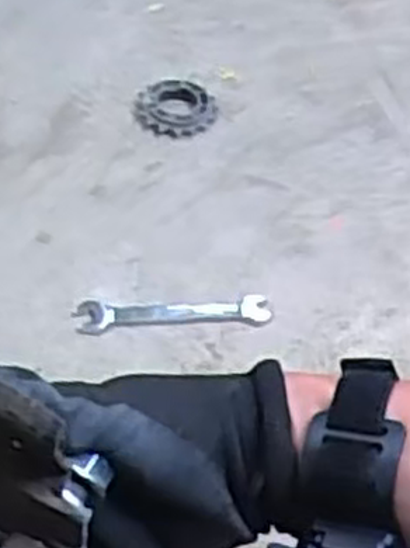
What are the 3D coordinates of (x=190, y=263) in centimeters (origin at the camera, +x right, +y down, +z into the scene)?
(-1.1, -0.7, 74.1)

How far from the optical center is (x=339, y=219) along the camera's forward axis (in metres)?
0.780

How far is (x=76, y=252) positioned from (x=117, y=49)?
0.810ft

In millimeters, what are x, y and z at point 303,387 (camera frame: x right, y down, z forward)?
(38, 43, 397)

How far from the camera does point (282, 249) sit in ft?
2.492

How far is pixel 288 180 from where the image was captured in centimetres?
80.8

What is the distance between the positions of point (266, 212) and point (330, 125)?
0.116m

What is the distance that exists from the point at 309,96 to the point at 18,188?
0.842 feet

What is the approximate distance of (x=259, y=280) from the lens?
732mm

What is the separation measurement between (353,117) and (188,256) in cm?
21.2

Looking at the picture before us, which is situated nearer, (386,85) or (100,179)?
(100,179)

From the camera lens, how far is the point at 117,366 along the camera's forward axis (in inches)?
26.70

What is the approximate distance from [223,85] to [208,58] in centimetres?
4.0

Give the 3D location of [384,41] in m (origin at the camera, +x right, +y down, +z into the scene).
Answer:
(0.160, -0.208, 0.942)

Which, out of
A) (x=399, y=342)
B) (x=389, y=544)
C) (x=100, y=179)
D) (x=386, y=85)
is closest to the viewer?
(x=389, y=544)

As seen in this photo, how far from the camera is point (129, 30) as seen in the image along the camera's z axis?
3.081ft

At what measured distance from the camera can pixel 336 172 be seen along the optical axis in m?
0.816

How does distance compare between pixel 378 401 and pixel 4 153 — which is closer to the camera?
pixel 378 401

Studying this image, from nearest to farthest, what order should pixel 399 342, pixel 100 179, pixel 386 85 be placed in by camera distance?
pixel 399 342 → pixel 100 179 → pixel 386 85

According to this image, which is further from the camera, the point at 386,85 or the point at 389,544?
the point at 386,85

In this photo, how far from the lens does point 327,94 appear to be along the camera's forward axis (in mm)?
875

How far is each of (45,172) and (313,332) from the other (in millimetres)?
260

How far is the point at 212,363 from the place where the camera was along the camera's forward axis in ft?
2.259
